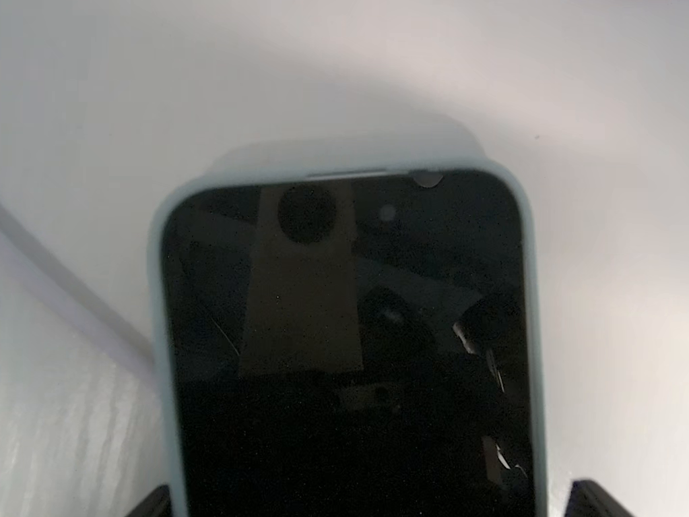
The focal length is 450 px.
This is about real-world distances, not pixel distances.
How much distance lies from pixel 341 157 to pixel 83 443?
0.07 metres

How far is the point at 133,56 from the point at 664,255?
0.12 metres

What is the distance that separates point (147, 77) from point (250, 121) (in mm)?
20

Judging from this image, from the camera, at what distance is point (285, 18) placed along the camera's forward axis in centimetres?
8.7

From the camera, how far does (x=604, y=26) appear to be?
0.09m

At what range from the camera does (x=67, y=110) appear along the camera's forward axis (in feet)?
0.28

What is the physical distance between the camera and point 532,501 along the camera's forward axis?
0.10 m

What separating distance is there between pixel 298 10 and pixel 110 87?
3.8 cm

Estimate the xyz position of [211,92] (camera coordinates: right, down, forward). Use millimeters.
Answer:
(-26, -30, 88)

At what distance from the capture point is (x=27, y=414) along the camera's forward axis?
0.09 m

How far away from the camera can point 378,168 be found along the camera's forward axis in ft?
0.30

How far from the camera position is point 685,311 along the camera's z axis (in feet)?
0.33

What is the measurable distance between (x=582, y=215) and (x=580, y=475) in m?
0.06

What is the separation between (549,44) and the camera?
9.2 cm

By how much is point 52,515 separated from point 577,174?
0.414 feet

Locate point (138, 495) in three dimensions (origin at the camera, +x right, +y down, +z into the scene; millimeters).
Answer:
(-41, 44, 96)

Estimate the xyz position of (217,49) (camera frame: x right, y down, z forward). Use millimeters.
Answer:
(-24, -38, 87)

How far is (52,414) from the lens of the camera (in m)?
0.09
